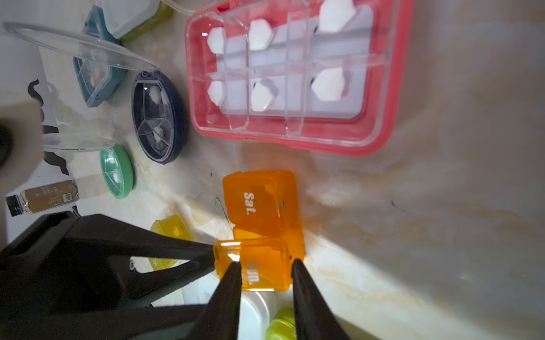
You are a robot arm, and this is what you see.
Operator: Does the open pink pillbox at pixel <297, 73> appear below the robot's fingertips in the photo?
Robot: no
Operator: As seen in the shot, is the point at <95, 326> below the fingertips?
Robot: yes
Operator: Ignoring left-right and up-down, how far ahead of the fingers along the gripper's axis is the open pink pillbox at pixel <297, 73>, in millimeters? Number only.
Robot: 42
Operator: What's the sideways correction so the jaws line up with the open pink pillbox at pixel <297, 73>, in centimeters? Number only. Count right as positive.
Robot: +1.5
